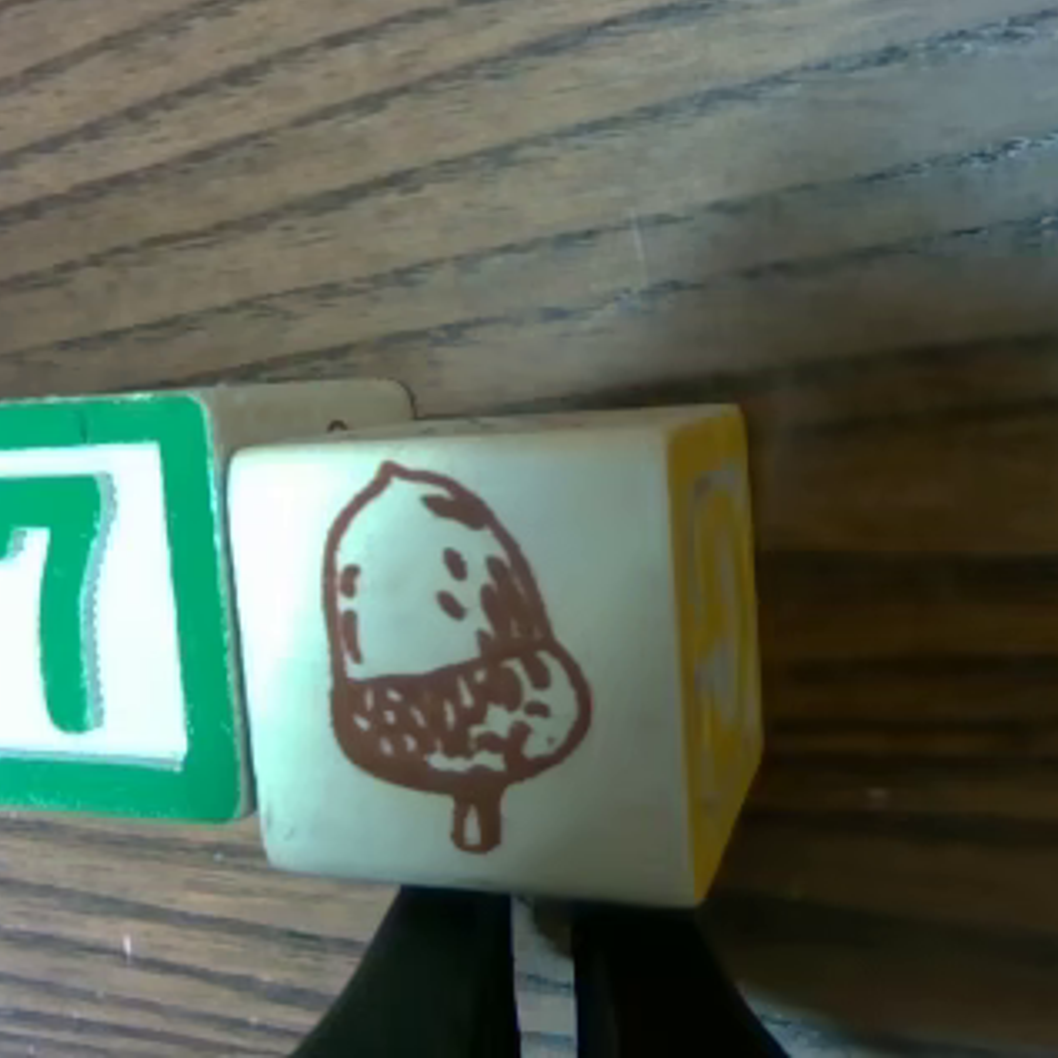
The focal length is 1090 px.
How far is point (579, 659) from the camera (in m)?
0.066
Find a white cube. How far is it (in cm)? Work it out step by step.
Location: (495, 562)
Edges: (484, 422), (510, 889)
Size in pixels = √((510 − 484)² + (889 − 422)²) = 468 px
Real size ≈ 3.0 cm
Distance = focal length × real size ÷ size in pixels = 1090 × 3.0 ÷ 468 = 7.0 cm
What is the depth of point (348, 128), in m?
0.101
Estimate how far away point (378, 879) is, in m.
0.072
